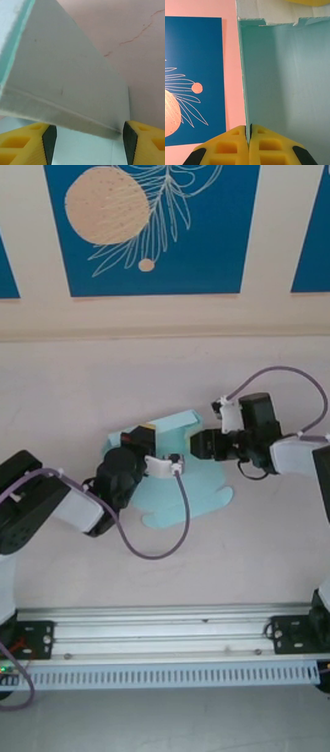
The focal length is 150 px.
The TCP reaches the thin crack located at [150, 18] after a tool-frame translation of 5cm right, 6cm up and 7cm forward.
